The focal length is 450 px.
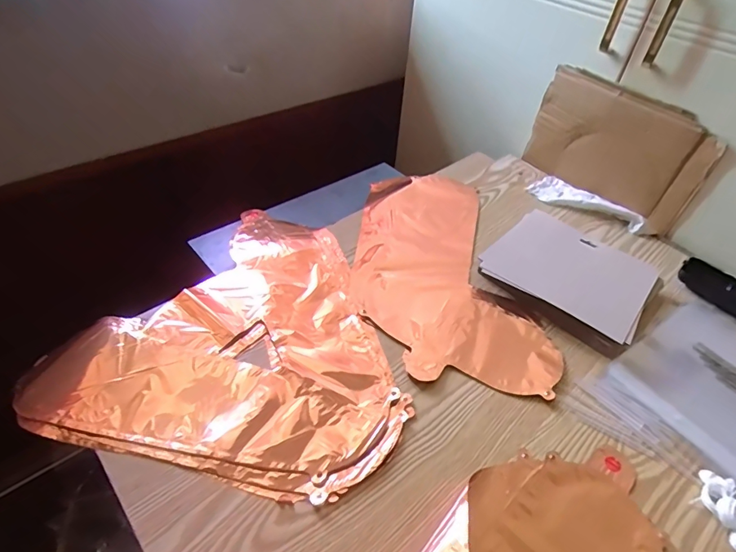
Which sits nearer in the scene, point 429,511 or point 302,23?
point 429,511

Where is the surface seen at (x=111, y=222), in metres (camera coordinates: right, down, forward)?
(-0.480, -0.100, 0.835)

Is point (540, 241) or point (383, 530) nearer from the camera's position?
point (383, 530)

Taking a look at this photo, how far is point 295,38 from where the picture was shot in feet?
3.444

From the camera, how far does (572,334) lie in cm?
56.4

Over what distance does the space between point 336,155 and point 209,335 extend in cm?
84.3

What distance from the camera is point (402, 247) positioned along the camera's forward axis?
669 millimetres

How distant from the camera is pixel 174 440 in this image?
1.404 ft

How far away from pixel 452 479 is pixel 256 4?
0.899 meters

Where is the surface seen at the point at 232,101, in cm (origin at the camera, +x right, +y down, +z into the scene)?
(-32.9, -42.4, 107.9)

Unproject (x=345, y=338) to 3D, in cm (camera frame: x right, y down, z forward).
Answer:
(-2.7, 7.5, 53.1)

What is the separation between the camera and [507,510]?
407 millimetres

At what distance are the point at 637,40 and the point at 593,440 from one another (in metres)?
0.571

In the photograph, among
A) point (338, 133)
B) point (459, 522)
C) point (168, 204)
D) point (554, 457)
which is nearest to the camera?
point (459, 522)

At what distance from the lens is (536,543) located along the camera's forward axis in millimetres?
390

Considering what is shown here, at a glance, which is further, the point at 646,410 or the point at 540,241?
the point at 540,241

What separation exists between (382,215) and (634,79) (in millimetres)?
432

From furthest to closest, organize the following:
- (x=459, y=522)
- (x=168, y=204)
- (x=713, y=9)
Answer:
(x=168, y=204)
(x=713, y=9)
(x=459, y=522)

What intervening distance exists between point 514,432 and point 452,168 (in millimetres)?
521

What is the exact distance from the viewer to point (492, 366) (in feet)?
1.705

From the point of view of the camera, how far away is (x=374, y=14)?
115.1 cm

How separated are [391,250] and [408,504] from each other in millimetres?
354

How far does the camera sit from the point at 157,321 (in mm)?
528
